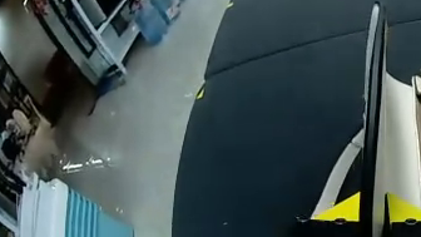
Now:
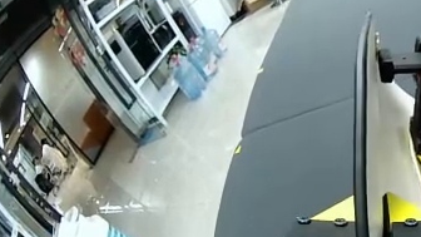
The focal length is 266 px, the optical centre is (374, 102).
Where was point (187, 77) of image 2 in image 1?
[148, 20]
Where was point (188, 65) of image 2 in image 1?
[150, 8]
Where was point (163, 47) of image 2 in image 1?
out of view
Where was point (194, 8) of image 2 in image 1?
out of view
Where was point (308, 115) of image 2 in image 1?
[286, 54]
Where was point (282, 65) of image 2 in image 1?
[255, 0]
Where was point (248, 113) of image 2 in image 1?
[214, 51]
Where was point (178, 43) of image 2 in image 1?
out of view
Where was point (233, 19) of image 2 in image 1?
out of view
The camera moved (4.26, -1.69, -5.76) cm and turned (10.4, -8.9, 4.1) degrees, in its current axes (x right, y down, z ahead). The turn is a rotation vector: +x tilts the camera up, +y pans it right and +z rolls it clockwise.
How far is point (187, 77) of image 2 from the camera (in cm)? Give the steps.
Match in image 1: (148, 20)
Lens distortion: too large to triangulate
Depth by eye: about 257.3 cm
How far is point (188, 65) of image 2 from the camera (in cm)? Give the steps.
Match in image 1: (150, 8)
Lens distortion: too large to triangulate
Depth by eye: about 261.1 cm
